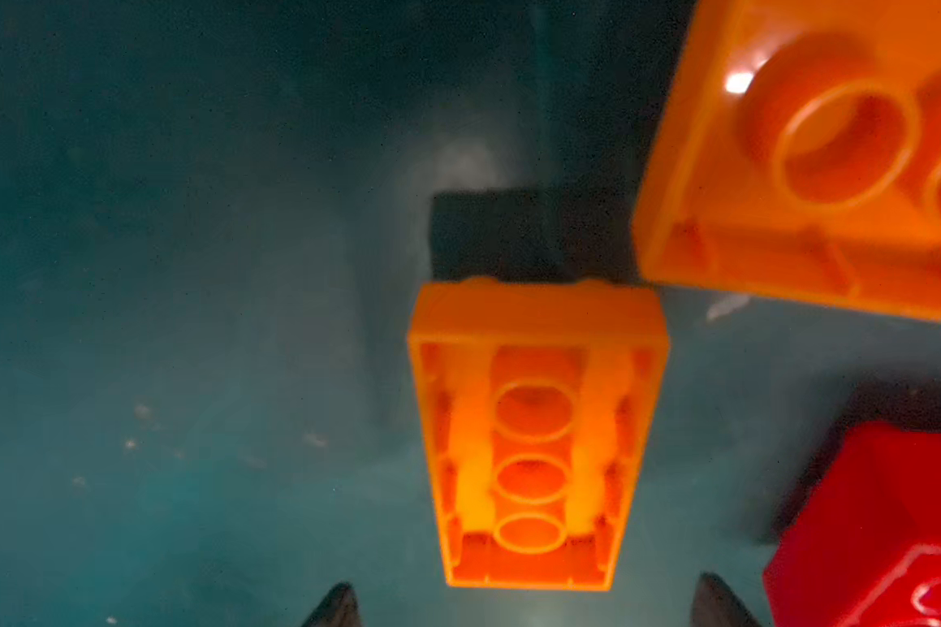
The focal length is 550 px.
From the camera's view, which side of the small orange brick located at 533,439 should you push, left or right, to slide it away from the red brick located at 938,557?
right
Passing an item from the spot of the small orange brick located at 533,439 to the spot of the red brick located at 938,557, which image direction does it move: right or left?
right
